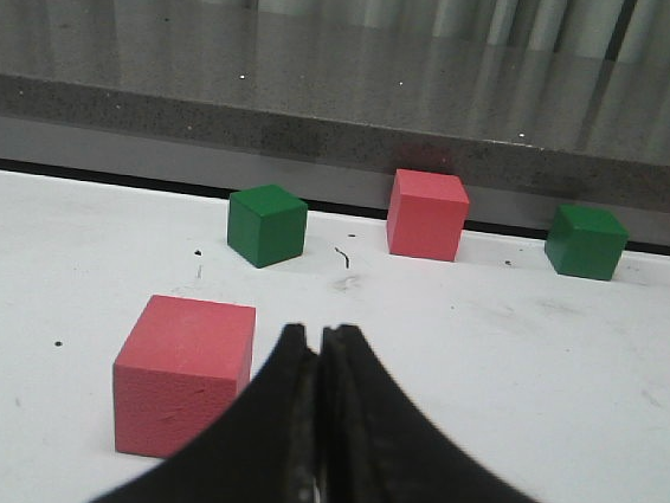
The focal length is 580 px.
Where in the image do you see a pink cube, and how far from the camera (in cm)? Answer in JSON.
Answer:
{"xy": [182, 373], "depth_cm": 27.1}

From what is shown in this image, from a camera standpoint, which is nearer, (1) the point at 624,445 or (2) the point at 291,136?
(1) the point at 624,445

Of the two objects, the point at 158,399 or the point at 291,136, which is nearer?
the point at 158,399

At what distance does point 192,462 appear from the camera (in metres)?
0.069

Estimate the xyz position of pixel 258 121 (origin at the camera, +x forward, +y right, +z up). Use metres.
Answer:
(0.543, -0.072, 0.123)

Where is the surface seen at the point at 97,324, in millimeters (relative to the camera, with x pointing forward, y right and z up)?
(388, -158, -49)

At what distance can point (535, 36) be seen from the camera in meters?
1.088

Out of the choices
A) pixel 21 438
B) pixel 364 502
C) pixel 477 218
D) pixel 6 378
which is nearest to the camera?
pixel 364 502

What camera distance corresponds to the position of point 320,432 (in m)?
0.107

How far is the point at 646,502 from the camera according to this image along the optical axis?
0.322m

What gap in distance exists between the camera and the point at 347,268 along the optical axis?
1.621 feet

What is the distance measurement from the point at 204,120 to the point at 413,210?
21.5cm

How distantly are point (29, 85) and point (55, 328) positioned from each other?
27.4cm

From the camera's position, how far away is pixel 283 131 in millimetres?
547

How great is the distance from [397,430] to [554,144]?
1.745 feet

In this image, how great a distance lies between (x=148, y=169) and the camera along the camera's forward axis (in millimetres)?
576

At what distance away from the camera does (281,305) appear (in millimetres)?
435

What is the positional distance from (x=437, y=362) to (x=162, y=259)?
230 millimetres
